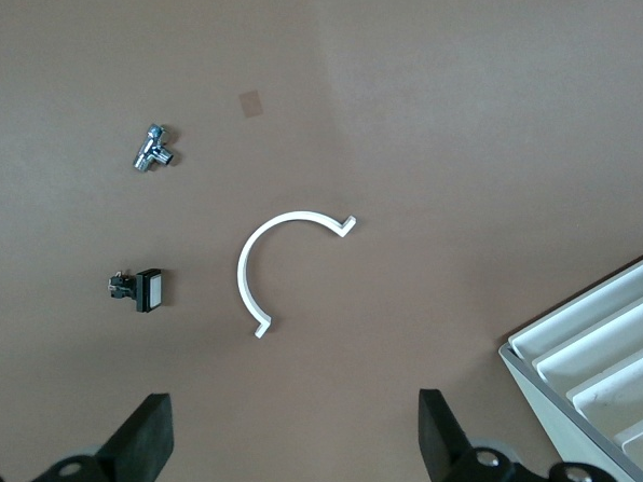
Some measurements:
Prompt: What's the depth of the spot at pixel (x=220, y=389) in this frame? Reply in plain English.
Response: 0.575 m or so.

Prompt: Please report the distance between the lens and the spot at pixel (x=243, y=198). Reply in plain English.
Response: 0.534 m or so.

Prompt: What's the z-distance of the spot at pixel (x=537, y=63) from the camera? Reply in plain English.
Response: It's 0.518 m away.

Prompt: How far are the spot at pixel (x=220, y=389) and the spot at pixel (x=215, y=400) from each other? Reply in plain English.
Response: It's about 0.018 m.

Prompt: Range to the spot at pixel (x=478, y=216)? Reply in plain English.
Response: About 0.547 m from the camera.

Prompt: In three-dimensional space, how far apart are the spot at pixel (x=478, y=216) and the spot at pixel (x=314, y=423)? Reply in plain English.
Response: About 0.364 m, straight-line.

